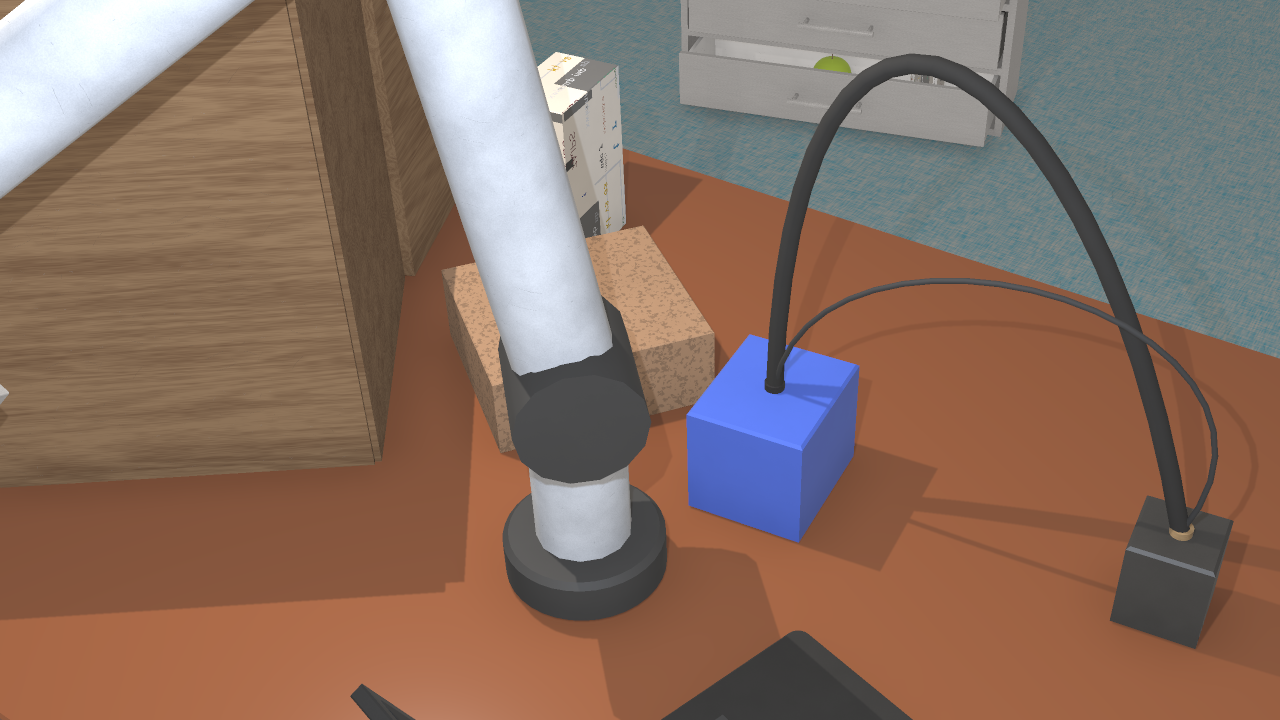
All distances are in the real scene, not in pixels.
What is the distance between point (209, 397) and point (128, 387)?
0.181 ft

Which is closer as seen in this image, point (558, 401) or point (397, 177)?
point (558, 401)

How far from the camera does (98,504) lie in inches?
42.60

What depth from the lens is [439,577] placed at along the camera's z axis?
1.012 metres

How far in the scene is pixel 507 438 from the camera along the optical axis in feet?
3.619

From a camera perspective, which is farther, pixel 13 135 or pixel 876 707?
pixel 876 707

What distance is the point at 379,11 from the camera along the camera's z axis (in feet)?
3.789

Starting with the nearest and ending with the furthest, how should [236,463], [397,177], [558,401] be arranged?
[558,401] < [236,463] < [397,177]

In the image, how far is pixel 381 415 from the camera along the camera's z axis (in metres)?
1.119

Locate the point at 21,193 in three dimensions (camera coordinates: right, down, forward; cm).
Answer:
(-39.1, -10.5, 95.2)

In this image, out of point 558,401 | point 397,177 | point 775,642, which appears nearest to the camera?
point 558,401

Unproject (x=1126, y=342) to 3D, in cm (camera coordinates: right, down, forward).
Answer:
(27.9, -1.0, 86.5)

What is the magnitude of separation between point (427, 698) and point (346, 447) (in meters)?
0.233

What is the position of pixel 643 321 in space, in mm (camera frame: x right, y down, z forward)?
(3, -29, 1124)

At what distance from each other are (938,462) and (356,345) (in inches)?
16.59

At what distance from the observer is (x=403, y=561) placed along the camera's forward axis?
3.364 feet

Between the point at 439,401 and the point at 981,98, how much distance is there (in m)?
0.506

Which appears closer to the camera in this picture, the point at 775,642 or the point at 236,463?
the point at 775,642

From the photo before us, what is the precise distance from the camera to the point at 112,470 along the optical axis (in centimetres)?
109.5

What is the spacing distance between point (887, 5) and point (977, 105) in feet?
0.818

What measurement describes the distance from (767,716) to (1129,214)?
6.411 ft

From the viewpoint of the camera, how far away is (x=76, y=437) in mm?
1075

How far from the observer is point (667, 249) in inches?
51.80
